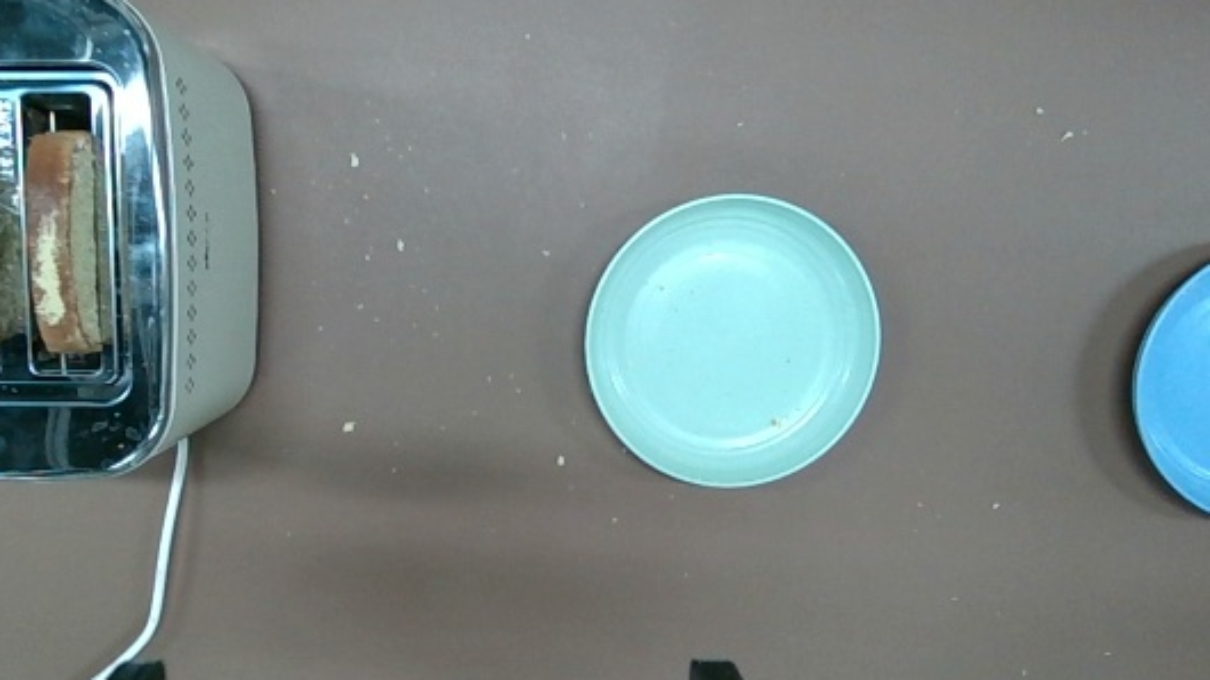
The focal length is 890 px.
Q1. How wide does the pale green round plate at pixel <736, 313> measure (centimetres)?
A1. 19.8 centimetres.

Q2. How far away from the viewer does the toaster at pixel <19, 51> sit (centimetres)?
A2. 42.2 centimetres.

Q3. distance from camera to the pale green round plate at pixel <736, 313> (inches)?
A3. 23.9 inches.

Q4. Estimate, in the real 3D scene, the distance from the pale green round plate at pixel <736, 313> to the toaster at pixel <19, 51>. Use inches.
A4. 17.9 inches.

